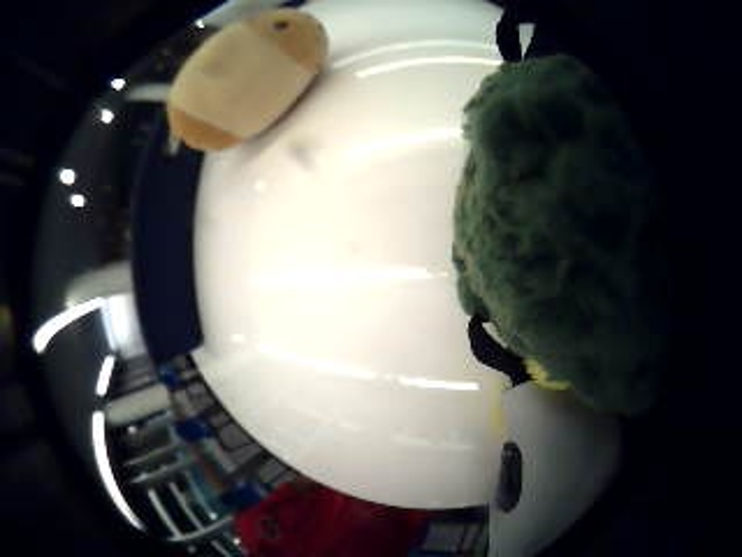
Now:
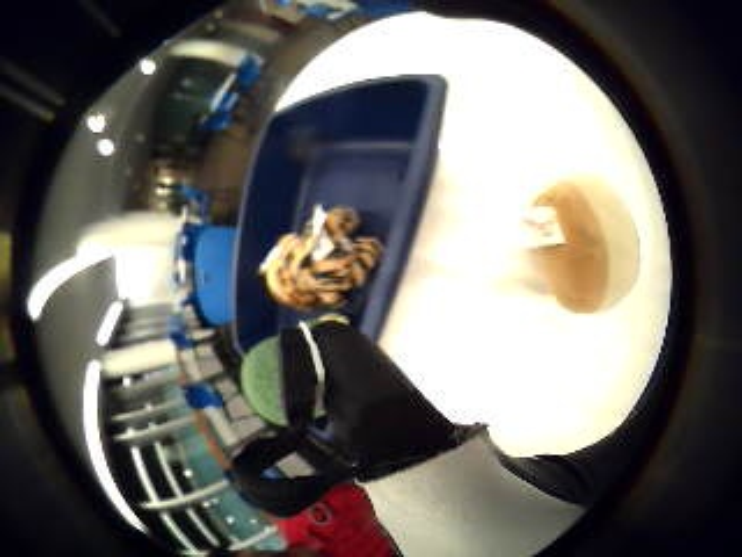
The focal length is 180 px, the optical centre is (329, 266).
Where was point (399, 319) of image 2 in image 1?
[198, 257]
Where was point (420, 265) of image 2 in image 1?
[199, 205]
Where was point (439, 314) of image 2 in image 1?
[209, 238]
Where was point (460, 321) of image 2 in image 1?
[218, 236]
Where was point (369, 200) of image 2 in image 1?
hidden
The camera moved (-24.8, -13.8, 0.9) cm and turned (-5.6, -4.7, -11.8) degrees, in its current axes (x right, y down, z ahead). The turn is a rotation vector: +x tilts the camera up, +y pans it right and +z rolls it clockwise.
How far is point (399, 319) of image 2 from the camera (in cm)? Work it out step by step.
Match in image 1: (198, 257)
Lens distortion: too large to triangulate
Depth ≈ 21.9 cm
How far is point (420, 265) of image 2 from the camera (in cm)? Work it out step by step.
Match in image 1: (199, 205)
Lens distortion: too large to triangulate
Depth ≈ 20.1 cm
